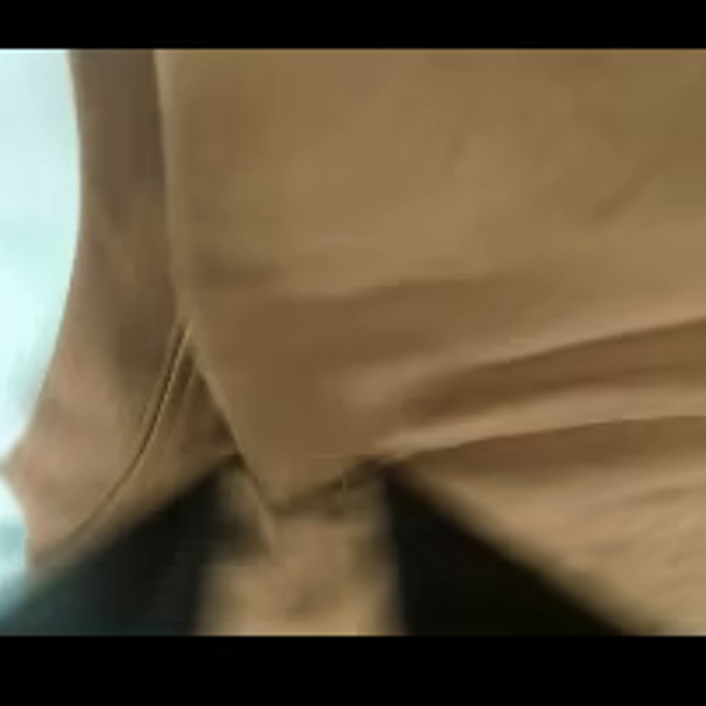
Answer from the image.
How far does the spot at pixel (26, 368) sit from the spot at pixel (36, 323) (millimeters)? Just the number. 12
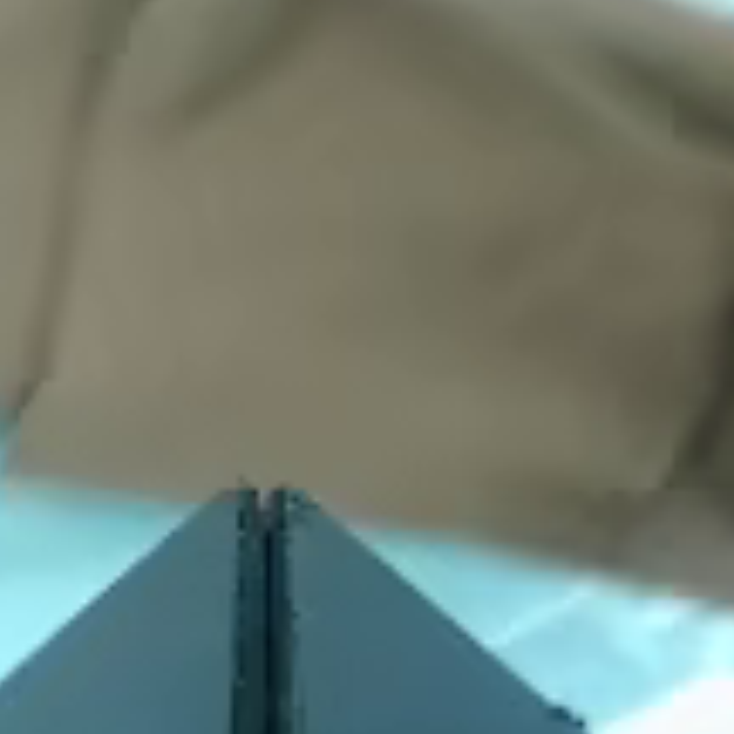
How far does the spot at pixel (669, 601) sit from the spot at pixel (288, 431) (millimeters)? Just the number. 127
